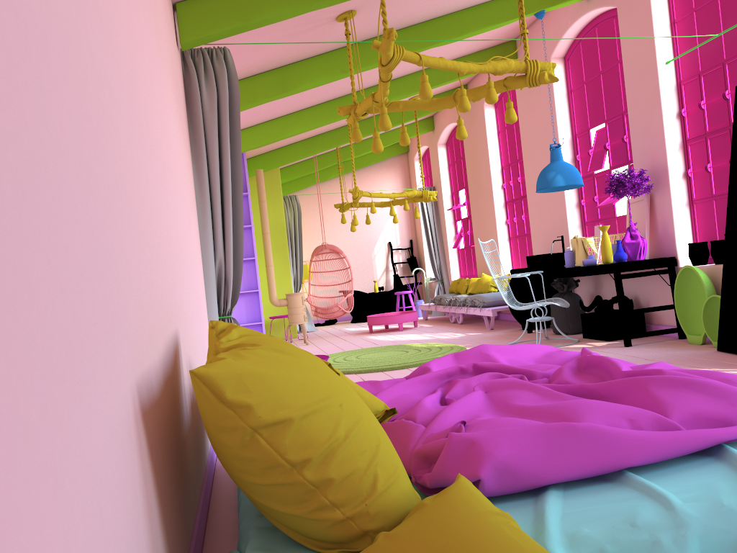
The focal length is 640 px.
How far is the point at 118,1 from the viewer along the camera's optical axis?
181 cm

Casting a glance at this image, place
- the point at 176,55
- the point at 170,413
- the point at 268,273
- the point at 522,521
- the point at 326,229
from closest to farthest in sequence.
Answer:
the point at 522,521
the point at 170,413
the point at 176,55
the point at 268,273
the point at 326,229

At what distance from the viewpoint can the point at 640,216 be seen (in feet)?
22.0

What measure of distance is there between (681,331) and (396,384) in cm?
452

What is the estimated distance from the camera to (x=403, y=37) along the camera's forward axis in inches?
266

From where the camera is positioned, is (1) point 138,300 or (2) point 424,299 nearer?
(1) point 138,300

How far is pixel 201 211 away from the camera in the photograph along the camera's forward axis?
462 centimetres

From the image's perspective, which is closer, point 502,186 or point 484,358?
point 484,358

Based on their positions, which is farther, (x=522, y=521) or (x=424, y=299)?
(x=424, y=299)

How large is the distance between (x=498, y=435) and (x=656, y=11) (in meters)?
5.94

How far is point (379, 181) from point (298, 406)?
1387 cm

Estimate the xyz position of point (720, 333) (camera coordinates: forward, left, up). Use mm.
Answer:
(5327, -2940, -410)

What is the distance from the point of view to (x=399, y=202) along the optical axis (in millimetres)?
10938

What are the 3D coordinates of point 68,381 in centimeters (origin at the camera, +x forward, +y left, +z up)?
(91, 43, -14)

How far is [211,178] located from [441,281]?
364 inches

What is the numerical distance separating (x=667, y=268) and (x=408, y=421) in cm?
496

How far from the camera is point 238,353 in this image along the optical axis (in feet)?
5.38

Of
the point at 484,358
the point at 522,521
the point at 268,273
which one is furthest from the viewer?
the point at 268,273

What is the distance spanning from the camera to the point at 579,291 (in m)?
8.20

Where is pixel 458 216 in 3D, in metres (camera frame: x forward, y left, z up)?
(12.97, -1.82, 1.37)

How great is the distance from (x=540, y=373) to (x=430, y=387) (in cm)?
50

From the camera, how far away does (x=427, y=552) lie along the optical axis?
1.41m

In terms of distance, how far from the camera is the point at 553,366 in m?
3.00
